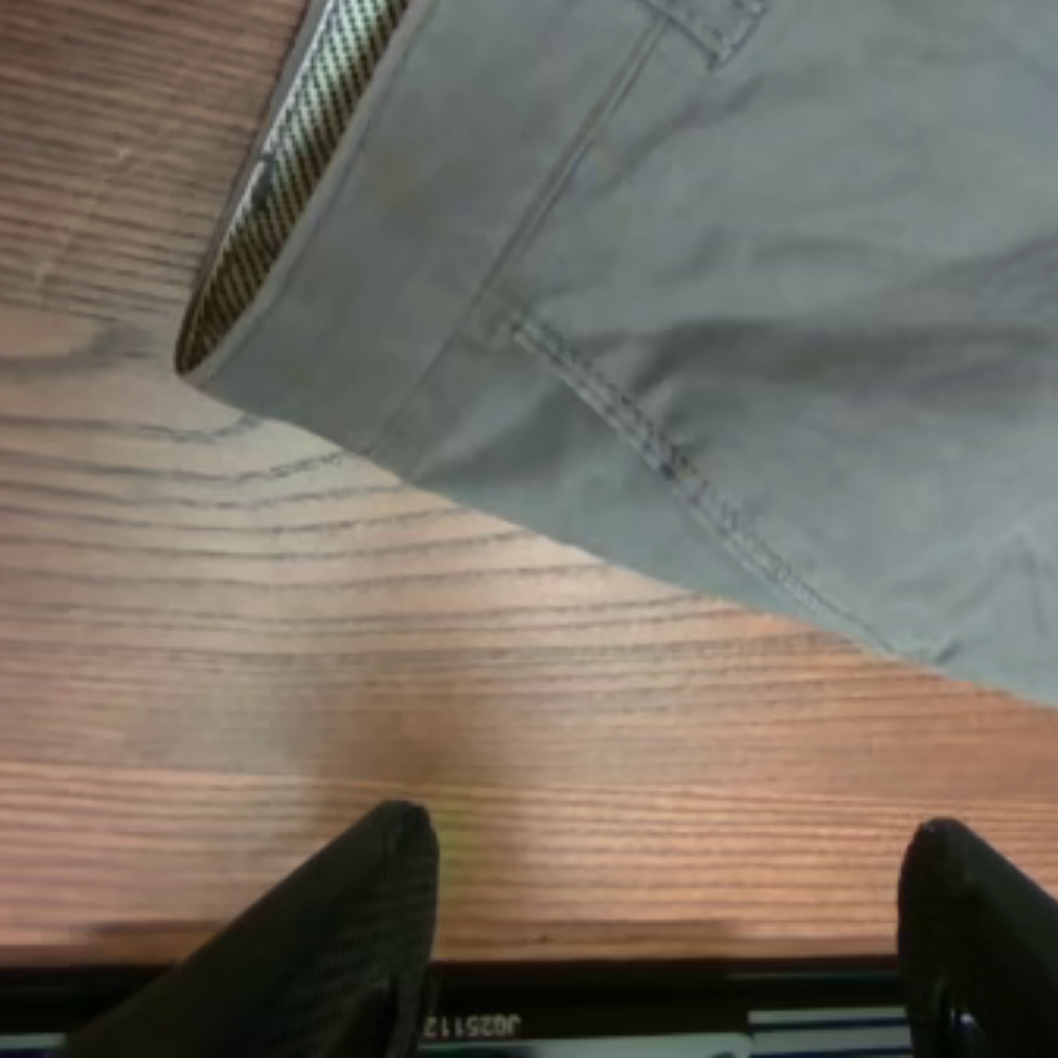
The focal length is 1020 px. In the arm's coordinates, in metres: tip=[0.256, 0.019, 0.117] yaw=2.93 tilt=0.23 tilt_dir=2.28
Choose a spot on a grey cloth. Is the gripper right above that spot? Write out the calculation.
Grey cloth: at (1031, 293)
Where the gripper would land: (551, 300)
Gap right in the picture ≈ 0.103 m
Gap up in the picture ≈ -0.005 m
Picture right, in the arm's axes = (cos(yaw), sin(yaw)) = (cos(2.93), sin(2.93)) = (-0.978, 0.210)
Picture up, in the arm's axes = (-sin(yaw), cos(yaw)) = (-0.210, -0.978)
Move = gap right × picture right + gap up × picture up = 0.103 × (-0.978, 0.210) + (-0.005) × (-0.210, -0.978) = (-0.100, 0.027) m
New position = tip + move = (0.256, 0.019) + (-0.100, 0.027) = (0.156, 0.046) m
Length of the move = √((-0.100)² + 0.027²) = 0.104 m
Lined up (within 0.02 m)? 0.104 ≥ 0.02, so no
